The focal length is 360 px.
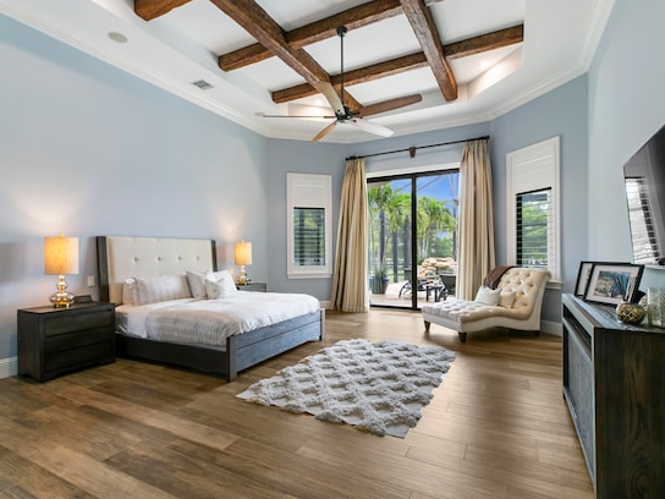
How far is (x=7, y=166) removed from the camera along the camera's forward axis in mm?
3121

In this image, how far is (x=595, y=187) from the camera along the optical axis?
3943mm

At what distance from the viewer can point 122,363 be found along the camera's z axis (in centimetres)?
353

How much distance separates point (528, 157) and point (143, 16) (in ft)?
16.2

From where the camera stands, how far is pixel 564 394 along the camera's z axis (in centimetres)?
277

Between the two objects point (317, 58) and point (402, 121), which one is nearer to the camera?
point (317, 58)

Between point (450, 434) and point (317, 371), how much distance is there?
1.38 m

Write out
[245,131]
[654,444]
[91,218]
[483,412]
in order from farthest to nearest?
1. [245,131]
2. [91,218]
3. [483,412]
4. [654,444]

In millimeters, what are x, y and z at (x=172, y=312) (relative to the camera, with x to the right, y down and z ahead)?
(-1518, 597, 3380)

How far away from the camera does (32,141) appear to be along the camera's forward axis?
3.29 meters

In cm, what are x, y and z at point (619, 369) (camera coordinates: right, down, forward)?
(118, 50, 153)

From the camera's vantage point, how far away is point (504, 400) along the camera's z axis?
2.76 m

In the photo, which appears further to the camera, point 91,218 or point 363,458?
point 91,218

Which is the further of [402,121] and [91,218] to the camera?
[402,121]

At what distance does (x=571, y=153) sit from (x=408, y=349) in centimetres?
313

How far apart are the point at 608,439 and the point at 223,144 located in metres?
5.50

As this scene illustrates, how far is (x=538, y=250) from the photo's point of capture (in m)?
5.12

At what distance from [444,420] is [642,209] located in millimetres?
1739

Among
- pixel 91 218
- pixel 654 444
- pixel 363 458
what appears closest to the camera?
pixel 654 444

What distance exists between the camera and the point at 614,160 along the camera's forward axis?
126 inches

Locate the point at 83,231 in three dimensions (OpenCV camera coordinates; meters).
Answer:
(-2.63, -0.19, 3.73)

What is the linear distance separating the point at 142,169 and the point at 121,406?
2896mm

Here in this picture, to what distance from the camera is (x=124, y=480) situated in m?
1.74
